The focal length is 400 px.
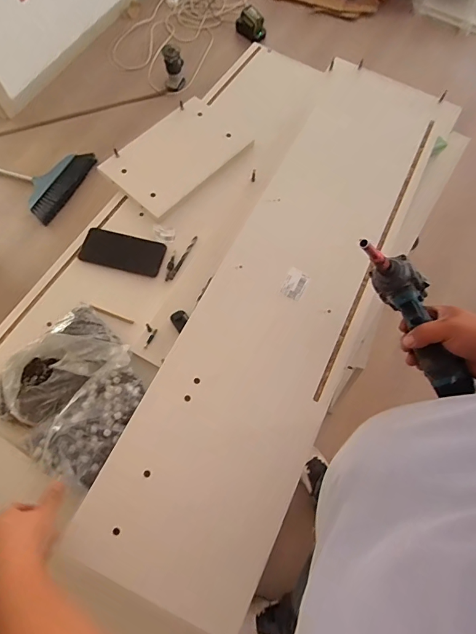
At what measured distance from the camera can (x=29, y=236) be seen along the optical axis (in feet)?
5.462

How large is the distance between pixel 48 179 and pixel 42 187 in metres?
0.047

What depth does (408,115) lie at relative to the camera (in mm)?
1036

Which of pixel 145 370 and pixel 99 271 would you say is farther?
pixel 99 271

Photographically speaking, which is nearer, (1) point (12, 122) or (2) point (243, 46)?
(1) point (12, 122)

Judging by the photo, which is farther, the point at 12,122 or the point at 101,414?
the point at 12,122

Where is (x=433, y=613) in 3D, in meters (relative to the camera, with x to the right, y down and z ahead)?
(0.111, 0.168, 0.227)

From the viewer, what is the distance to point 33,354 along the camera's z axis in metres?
0.654

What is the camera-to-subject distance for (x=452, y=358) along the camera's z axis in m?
0.525

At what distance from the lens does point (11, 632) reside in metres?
0.375

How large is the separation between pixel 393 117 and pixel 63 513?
115.1 cm

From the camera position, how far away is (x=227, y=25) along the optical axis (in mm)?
2219

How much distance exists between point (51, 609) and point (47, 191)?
5.556ft

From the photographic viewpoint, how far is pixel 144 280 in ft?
2.550

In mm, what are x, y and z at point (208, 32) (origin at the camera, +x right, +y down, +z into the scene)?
(-167, -1596, 2240)

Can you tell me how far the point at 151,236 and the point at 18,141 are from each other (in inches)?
55.30

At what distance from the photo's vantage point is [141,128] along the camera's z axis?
1934 mm

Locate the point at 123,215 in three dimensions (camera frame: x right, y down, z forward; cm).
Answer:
(-23.9, -21.1, 83.4)

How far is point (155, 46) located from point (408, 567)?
2804 millimetres

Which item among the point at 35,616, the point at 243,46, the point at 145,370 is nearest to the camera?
the point at 35,616

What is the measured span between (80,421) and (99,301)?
0.779 feet

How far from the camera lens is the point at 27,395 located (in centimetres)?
65.5

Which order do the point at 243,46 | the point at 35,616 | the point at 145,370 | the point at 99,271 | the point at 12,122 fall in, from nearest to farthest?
the point at 35,616 → the point at 145,370 → the point at 99,271 → the point at 12,122 → the point at 243,46
